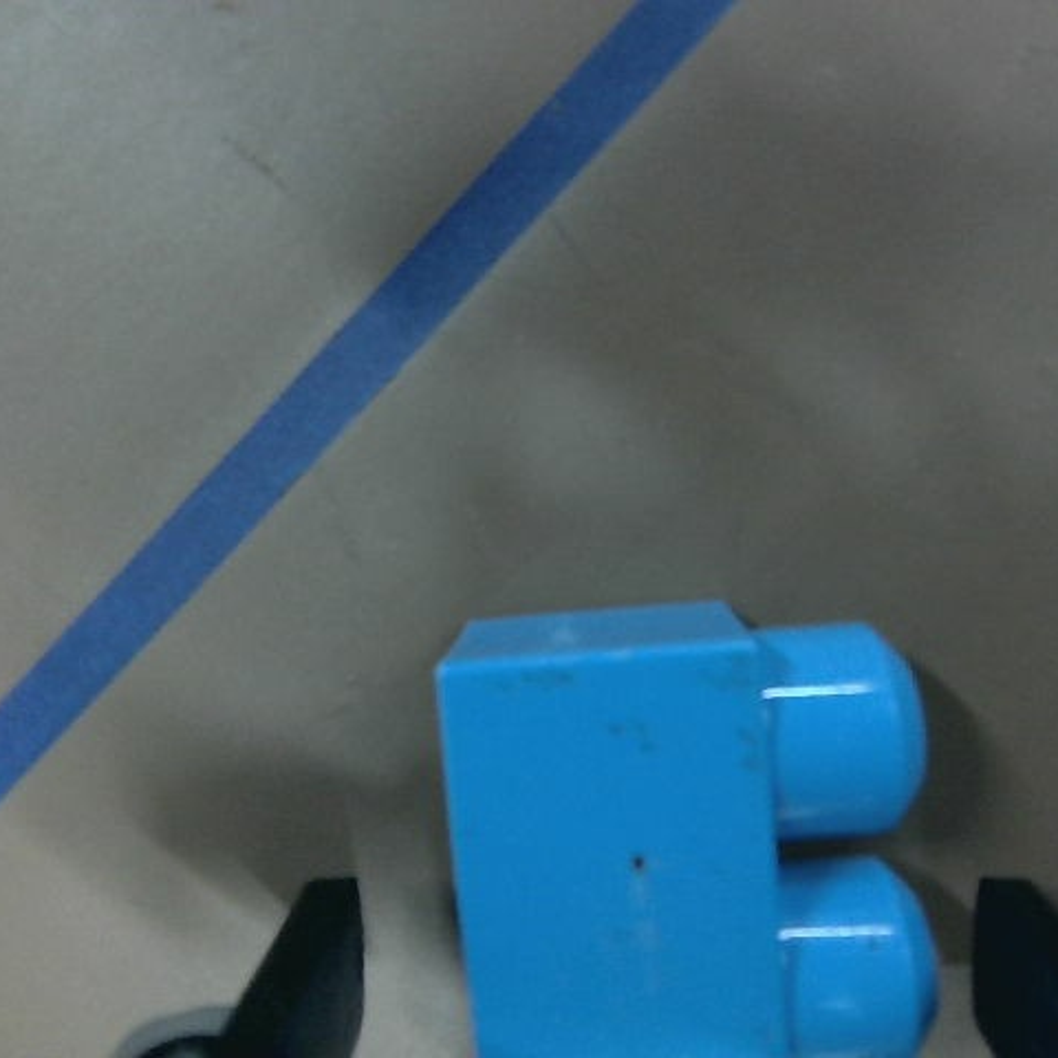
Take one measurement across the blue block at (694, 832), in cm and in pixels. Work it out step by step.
Real size ≈ 5.3 cm
Edge pixels: (454, 842), (886, 825)
Size in the image = √((886 − 454)² + (842 − 825)²) = 432 px
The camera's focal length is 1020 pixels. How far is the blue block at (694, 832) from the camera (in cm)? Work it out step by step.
Depth = focal length × real size / size in the image = 1020 × 5.3 / 432 = 12.5 cm
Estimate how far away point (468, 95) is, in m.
0.14
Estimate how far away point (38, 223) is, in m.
0.14
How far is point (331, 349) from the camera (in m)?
0.15
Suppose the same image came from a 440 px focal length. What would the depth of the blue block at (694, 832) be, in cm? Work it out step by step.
Depth = focal length × real size / size in the image = 440 × 5.3 / 432 = 5.4 cm
